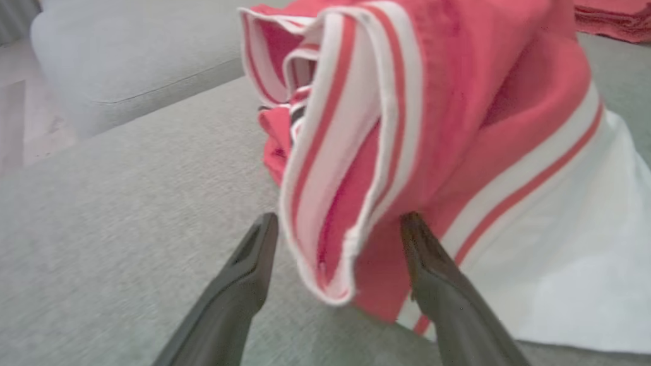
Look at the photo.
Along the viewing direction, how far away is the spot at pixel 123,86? 0.419 m
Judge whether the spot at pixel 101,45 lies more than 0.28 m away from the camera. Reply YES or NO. YES
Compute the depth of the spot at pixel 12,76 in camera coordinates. 1.727 m
